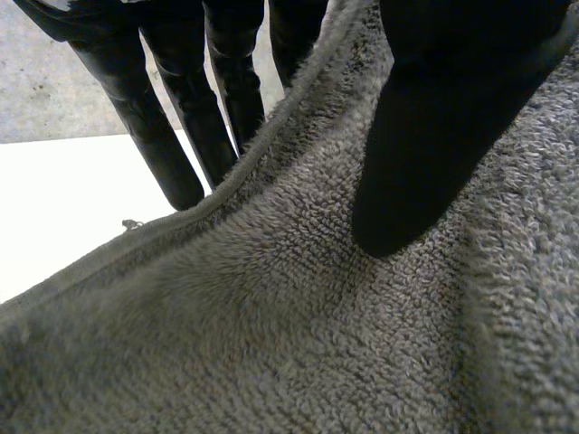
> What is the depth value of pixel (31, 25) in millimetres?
493 mm
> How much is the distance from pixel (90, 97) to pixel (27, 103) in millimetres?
93 mm
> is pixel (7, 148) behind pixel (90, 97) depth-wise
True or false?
false
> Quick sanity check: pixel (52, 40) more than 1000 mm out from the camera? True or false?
false
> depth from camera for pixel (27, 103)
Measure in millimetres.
511 mm
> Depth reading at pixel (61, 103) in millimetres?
547 mm
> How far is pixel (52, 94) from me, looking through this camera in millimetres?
533 mm
